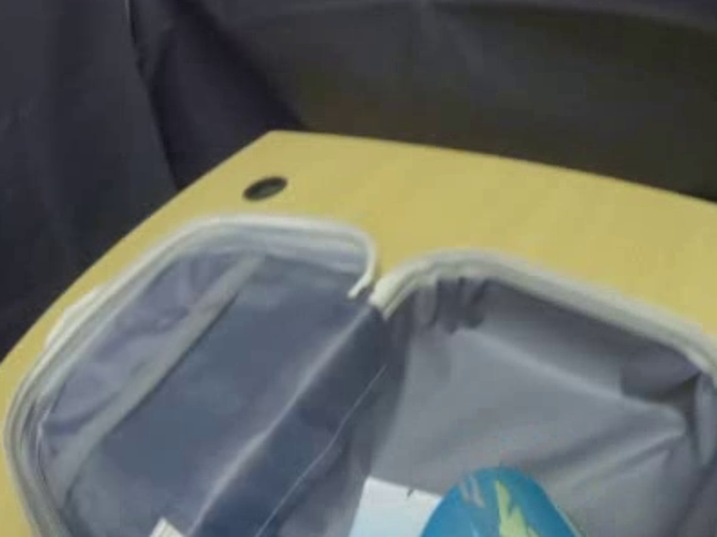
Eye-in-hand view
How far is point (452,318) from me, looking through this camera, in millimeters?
378 mm

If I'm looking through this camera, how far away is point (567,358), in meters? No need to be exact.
0.33 m

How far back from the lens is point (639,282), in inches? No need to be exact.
16 in

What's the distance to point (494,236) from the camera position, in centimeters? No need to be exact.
48 cm

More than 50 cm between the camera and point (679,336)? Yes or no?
no

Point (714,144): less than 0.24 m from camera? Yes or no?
no

